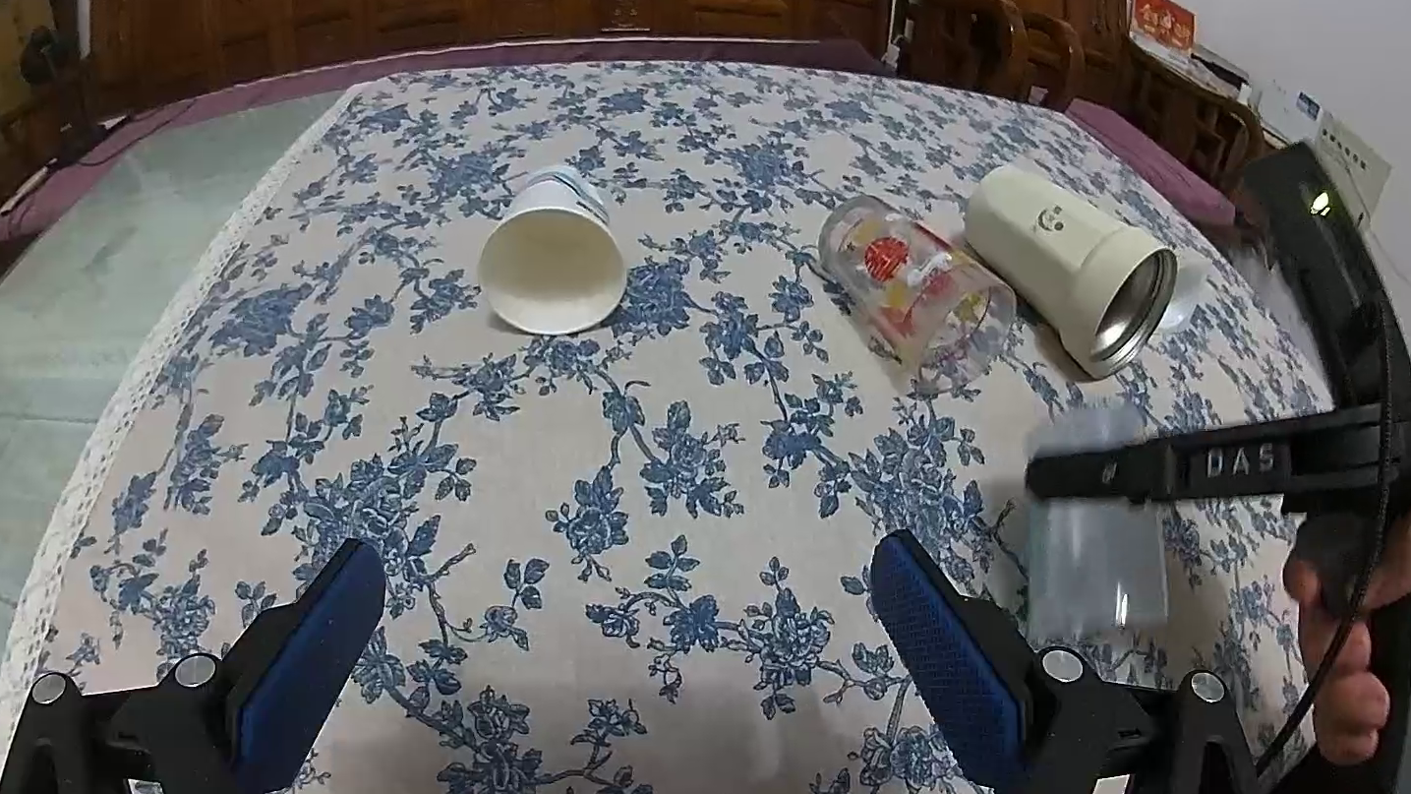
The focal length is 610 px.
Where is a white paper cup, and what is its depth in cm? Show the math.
Pixel: (551, 267)
Endpoints: (479, 280), (610, 231)
Apparent size = √((610 - 479)² + (280 - 231)²) = 140 px
Actual size ≈ 6.8 cm
Depth = focal length · actual size / apparent size = 610 · 6.8 / 140 = 29.6 cm
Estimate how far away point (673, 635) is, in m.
0.195
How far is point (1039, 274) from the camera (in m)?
0.290
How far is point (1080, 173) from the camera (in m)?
0.512
